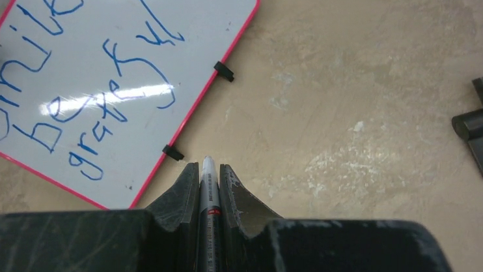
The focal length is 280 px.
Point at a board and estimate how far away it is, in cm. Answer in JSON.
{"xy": [112, 36], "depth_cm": 40.7}
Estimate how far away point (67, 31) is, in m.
0.400
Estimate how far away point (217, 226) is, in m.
0.098
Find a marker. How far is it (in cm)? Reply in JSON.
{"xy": [208, 252], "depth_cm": 8.9}
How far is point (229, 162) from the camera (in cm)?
43.3
